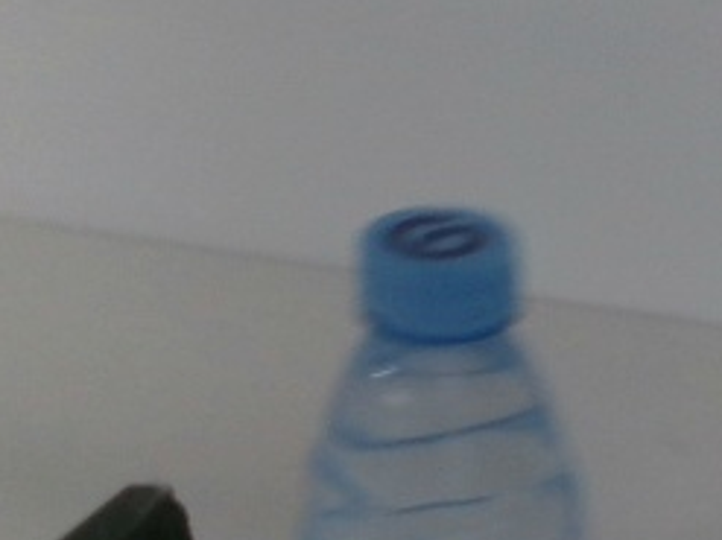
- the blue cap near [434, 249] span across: 2.7 centimetres
